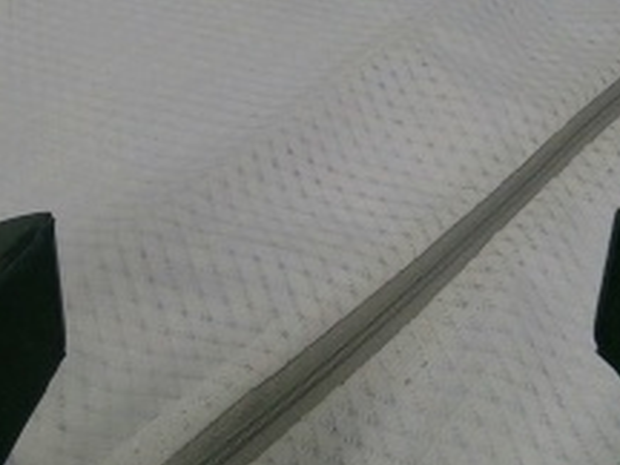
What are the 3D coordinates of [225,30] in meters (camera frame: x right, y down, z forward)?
(-0.033, -0.078, 0.235)

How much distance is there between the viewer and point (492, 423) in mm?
153

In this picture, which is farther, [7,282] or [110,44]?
[110,44]

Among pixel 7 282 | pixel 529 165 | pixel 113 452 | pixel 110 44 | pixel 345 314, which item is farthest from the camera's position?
pixel 110 44

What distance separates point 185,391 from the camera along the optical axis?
0.503ft

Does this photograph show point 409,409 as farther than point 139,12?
No

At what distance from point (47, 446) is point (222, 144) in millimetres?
103

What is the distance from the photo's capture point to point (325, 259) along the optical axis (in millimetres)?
178

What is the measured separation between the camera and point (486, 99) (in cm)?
21.7

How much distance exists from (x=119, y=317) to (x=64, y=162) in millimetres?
61

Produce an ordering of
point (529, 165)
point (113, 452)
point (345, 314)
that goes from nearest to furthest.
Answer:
point (113, 452) → point (345, 314) → point (529, 165)

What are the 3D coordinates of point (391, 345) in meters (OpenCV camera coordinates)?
(0.021, 0.029, 0.164)

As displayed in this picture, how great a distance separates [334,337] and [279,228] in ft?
0.12

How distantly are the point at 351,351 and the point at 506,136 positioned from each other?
3.67 inches

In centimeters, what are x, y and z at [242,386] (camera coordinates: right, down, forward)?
(-1.7, 3.8, 15.5)

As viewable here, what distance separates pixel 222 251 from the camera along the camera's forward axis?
178 mm

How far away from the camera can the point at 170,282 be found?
171mm

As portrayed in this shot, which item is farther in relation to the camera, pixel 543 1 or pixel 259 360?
pixel 543 1

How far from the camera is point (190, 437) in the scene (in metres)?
0.15

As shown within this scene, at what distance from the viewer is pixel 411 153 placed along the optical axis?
7.94 inches

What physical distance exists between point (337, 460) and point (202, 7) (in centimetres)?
17.9

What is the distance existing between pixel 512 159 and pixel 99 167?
131 mm

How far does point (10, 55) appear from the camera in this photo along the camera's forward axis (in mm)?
224
